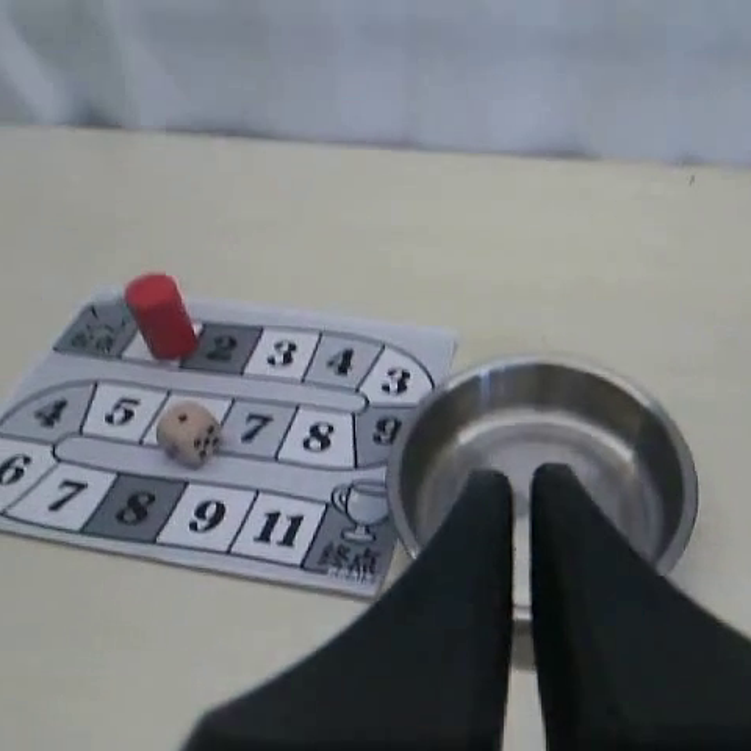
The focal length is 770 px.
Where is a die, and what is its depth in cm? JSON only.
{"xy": [186, 426], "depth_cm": 48.7}
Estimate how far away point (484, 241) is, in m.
0.656
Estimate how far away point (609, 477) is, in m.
0.493
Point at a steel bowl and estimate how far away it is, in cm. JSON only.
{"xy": [510, 415], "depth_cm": 52.3}
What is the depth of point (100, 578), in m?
0.447
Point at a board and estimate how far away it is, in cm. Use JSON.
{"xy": [312, 395], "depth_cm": 54.2}
